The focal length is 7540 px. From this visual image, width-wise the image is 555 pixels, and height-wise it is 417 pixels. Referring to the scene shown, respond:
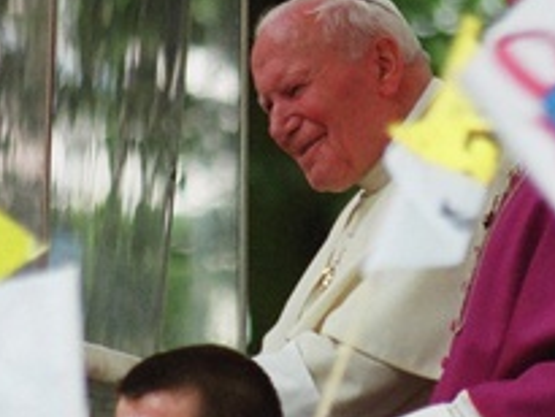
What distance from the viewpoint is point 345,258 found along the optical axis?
16.0 meters

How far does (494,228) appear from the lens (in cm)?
1448

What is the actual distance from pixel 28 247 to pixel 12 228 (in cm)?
4

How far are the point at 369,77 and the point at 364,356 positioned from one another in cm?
109

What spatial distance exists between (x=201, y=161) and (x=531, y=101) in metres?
7.43

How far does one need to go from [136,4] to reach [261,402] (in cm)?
308

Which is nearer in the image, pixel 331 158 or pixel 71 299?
pixel 71 299

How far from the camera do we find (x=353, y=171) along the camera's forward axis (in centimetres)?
1603

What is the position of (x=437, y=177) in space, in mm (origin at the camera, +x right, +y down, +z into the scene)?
(210, -41, 9922)

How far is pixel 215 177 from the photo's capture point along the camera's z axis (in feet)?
56.7

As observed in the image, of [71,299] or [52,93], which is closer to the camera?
[71,299]

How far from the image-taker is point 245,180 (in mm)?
17469

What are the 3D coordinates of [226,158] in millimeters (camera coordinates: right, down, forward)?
(-118, -115, 17360)

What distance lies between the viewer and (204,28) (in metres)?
17.0

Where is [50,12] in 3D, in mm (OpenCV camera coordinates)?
(-459, -397, 15243)

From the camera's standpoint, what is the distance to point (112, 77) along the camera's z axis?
1592 centimetres

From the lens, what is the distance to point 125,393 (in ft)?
43.3

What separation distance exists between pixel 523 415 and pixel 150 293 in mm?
3016

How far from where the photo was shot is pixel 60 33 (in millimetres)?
15321

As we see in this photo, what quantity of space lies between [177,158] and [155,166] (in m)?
0.35

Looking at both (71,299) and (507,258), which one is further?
(507,258)
